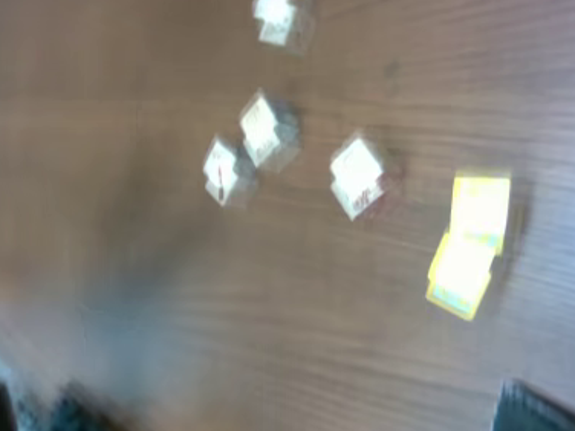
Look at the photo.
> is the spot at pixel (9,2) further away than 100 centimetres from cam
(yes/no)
no
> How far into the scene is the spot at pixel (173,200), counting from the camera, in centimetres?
49.3 centimetres
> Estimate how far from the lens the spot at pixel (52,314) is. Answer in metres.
0.653 metres
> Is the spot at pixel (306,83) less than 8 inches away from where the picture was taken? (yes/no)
no
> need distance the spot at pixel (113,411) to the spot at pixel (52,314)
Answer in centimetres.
18.5 centimetres
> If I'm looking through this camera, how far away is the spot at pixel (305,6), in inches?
15.2 inches
